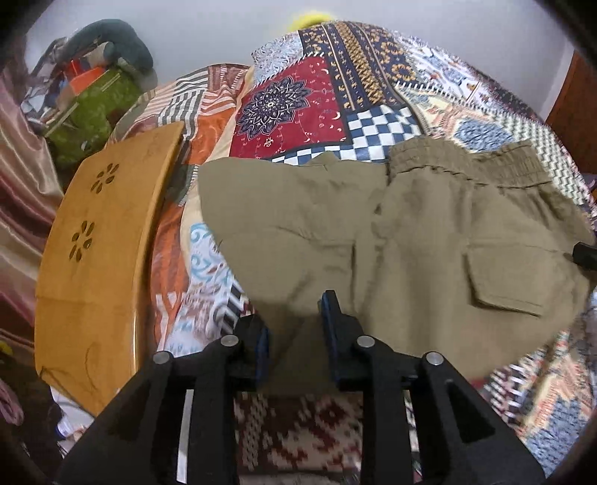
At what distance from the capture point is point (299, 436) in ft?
0.347

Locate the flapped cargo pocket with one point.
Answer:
[504,280]

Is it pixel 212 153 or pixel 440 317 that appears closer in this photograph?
pixel 440 317

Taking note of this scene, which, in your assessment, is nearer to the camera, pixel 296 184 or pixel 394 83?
pixel 296 184

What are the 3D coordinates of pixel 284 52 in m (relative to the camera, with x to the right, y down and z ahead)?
(-0.028, -0.354, 0.324)

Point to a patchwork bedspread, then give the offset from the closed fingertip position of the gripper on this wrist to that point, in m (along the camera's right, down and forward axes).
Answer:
[328, 97], offset (0.038, -0.217, 0.120)

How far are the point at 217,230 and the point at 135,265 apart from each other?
17.7 centimetres

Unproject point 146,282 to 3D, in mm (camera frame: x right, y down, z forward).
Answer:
(-193, 54, 240)

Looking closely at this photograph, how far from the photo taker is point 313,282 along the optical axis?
0.131 m

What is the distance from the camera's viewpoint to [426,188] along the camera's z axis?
0.139 m

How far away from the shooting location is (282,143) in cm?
24.2

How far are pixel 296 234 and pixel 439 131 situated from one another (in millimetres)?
209

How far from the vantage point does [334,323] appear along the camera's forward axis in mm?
91

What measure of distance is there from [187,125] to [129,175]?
19.8 cm

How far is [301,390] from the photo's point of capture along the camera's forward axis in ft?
0.341

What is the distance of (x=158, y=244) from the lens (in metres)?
0.274

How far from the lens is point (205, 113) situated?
17.69 inches

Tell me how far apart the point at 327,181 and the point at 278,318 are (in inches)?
4.06

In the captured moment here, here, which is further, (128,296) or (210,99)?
(210,99)
